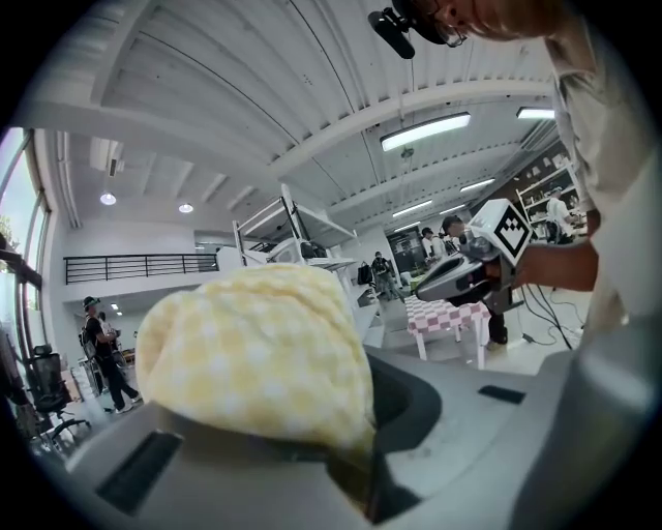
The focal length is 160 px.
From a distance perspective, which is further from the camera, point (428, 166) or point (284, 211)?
point (428, 166)

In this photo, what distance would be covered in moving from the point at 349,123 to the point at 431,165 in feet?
8.075

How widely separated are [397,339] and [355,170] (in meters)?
2.978

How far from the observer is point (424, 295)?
211 millimetres

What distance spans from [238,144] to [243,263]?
1314mm

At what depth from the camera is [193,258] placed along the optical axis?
539.8 cm

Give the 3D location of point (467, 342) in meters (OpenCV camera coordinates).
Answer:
(1.694, 0.975, 1.492)

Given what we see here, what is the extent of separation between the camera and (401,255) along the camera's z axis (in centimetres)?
565.8

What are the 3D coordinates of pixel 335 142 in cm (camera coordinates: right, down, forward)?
(3.2, -139.5, 150.5)

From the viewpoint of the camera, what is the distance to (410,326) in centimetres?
114.0

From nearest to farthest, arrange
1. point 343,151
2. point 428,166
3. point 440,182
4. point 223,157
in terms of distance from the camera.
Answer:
point 223,157 → point 343,151 → point 428,166 → point 440,182

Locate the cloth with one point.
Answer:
(260, 346)

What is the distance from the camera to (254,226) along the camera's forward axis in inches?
46.99

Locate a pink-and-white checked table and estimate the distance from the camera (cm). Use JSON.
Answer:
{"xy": [446, 316], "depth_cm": 103.3}

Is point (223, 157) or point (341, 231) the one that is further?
point (341, 231)

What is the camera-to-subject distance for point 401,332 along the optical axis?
2.539 meters

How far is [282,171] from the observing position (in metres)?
1.741

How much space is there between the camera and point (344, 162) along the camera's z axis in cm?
216.1

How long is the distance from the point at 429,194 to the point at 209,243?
31.013ft
